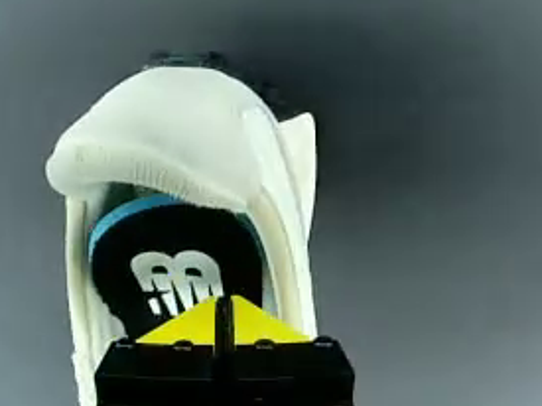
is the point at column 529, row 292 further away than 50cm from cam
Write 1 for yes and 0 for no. 0
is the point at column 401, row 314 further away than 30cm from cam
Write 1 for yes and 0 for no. 0
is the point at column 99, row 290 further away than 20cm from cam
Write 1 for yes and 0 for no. 0
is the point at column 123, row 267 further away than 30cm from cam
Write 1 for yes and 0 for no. 0
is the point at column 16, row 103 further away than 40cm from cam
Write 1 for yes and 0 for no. 0
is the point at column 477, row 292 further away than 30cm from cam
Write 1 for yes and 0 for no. 0
